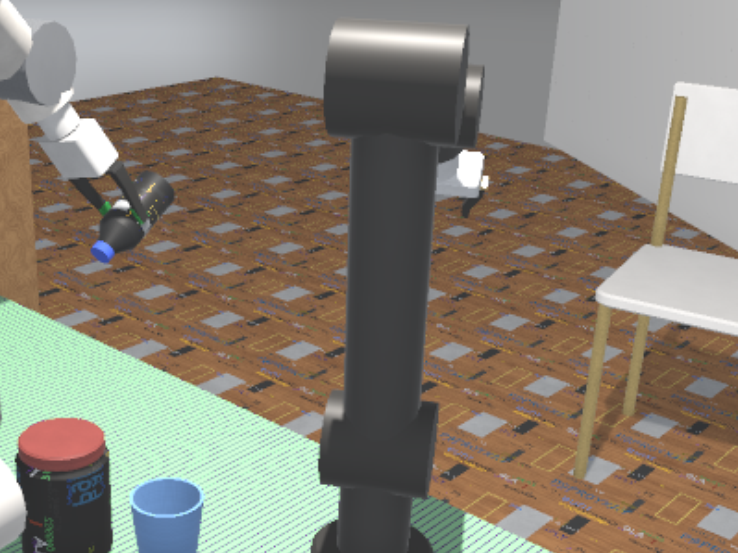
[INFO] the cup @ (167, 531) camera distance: 0.95 metres
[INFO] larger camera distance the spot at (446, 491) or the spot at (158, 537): the spot at (446, 491)
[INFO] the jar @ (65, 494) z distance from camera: 0.97 metres
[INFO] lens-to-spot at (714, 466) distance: 2.71 metres
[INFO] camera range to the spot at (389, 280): 0.86 metres
